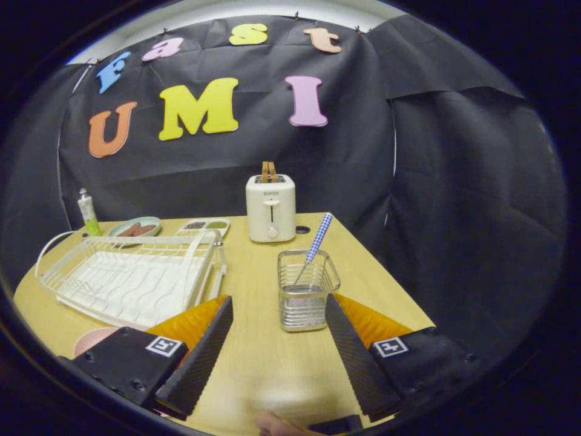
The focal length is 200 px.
- further back: the toaster at [270, 209] or the white dish rack at [131, 275]: The toaster
- further back: the point at [337, 206] or the point at [137, 273]: The point at [337, 206]
- further back: the point at [403, 280] or the point at [353, 317]: The point at [403, 280]
- further back: the point at [341, 239] or the point at [186, 166]: The point at [186, 166]
- point-to-point distance the white dish rack at [131, 275]–the toaster at [270, 209]: 37.6 cm
